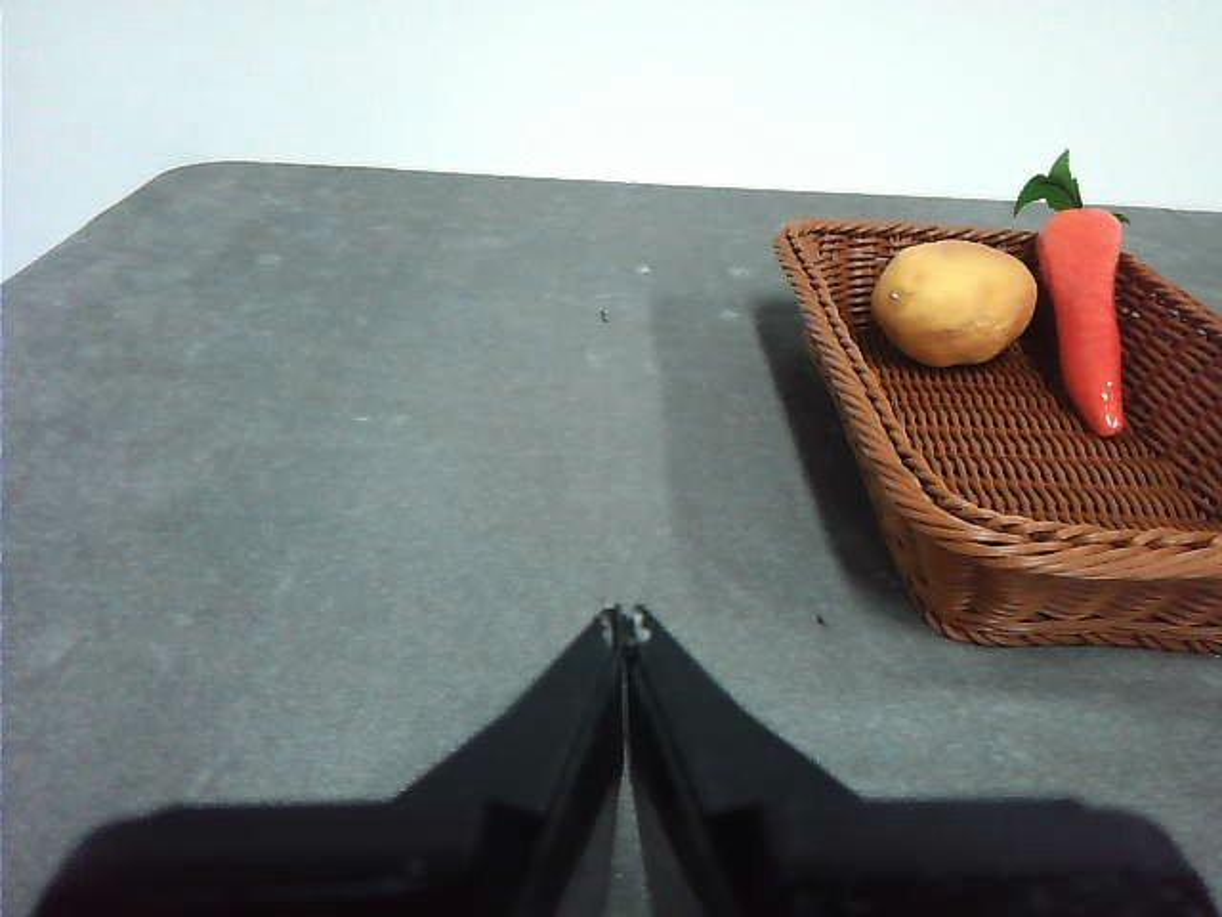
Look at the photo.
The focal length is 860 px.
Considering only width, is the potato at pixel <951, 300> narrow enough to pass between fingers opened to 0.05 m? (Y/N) N
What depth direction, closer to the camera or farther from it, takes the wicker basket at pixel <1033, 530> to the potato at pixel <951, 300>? Farther
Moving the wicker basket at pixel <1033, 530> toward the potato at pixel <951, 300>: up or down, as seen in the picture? Up
